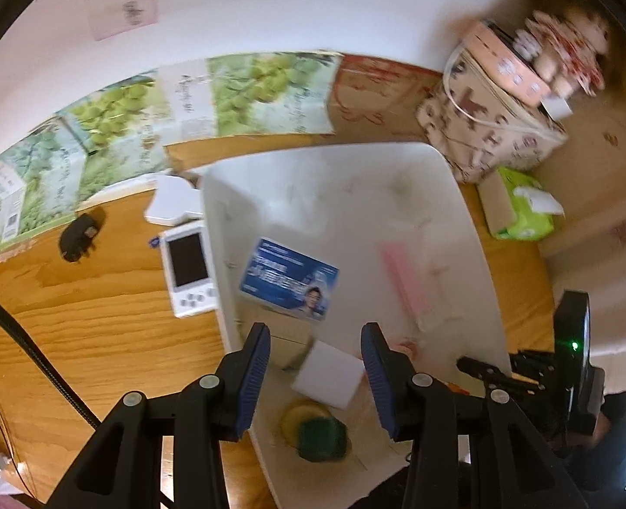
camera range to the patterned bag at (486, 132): 266 mm
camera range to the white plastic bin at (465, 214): 241 mm
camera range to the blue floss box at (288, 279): 244 mm
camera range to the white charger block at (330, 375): 228 mm
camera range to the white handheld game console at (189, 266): 243 mm
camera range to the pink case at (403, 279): 282 mm
